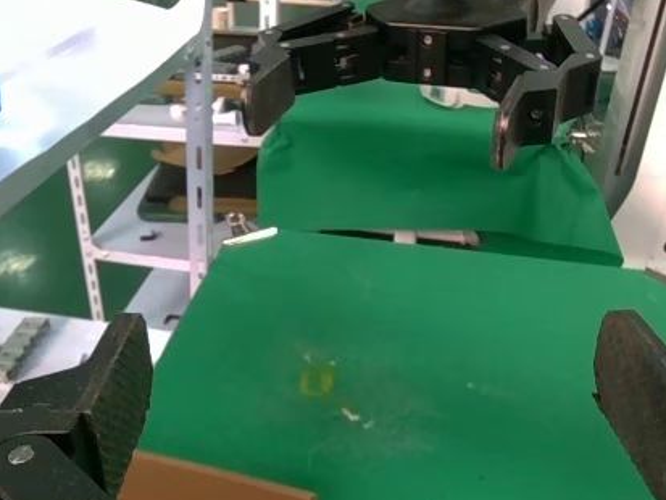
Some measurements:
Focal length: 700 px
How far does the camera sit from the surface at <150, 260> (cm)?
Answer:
~175.5 cm
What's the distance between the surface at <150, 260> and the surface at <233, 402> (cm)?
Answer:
~115.6 cm
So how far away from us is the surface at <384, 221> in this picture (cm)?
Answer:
~147.1 cm
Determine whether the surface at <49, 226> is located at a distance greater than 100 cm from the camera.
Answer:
yes
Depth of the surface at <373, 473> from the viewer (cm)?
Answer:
~59.6 cm
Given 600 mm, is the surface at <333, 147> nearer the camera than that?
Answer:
no
